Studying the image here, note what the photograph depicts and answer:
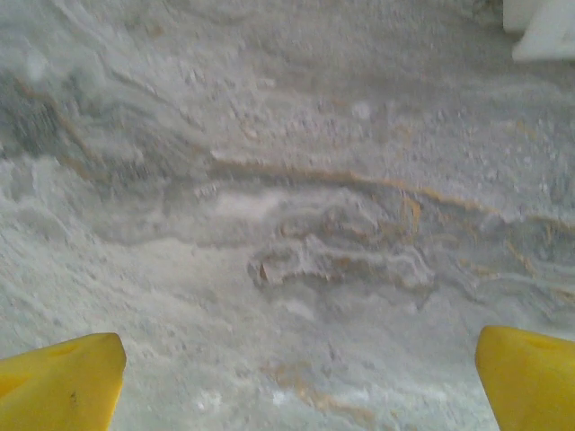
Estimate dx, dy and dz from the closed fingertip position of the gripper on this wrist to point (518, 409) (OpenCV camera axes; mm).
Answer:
(49, 8, -15)

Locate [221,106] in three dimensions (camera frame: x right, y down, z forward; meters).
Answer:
(-0.039, -0.060, 0.193)

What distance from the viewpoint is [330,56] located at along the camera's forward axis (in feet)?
0.637

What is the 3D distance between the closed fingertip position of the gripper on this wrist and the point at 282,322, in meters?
0.108

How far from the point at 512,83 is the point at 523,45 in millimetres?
36

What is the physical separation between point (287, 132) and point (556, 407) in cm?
16.1

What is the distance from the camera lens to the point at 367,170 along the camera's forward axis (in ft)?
0.646

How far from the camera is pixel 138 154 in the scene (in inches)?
7.54

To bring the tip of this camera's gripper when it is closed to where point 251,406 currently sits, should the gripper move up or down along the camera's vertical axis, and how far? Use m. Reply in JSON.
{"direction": "down", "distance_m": 0.073}

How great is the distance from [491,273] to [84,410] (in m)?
0.204

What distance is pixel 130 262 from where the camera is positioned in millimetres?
193

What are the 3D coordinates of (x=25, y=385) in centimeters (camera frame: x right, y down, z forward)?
(-5.0, 3.2, 6.5)

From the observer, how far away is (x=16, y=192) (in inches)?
7.45

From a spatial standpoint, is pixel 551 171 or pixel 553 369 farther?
pixel 551 171

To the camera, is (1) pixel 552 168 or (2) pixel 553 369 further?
(1) pixel 552 168

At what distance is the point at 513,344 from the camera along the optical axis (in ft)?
0.258

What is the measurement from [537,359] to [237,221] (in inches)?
5.90

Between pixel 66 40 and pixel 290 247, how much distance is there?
16.5 centimetres

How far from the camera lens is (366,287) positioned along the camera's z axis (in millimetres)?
199

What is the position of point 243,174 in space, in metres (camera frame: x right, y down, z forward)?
(-0.027, -0.023, 0.194)

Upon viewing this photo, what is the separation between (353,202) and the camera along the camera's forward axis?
0.197 meters

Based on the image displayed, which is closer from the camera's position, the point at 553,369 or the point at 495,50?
the point at 553,369

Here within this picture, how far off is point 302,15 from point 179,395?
222 millimetres

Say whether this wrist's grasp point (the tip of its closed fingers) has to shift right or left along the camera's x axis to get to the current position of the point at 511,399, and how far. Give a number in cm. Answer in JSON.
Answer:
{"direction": "right", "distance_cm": 4.9}

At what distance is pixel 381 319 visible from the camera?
20.0 centimetres
